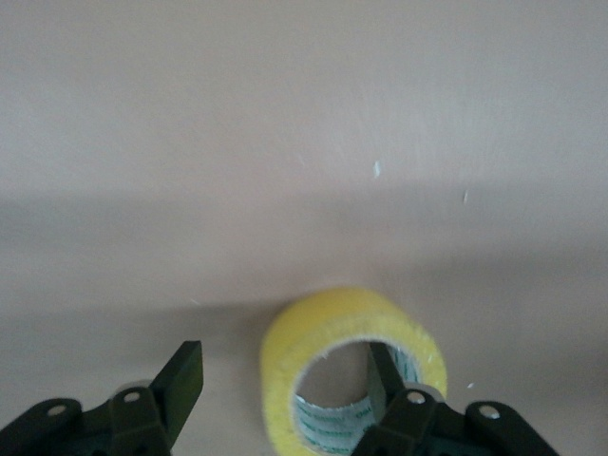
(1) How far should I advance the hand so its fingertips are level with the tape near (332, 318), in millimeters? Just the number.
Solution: 42
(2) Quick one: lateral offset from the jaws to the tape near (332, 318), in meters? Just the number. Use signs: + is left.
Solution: -0.025
